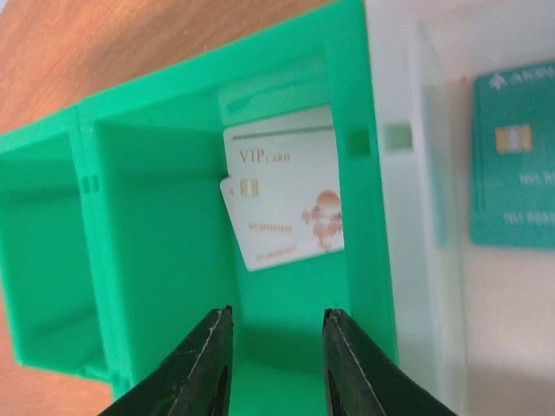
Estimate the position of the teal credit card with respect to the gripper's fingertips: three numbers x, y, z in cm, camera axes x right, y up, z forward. (8.7, 6.3, 2.8)
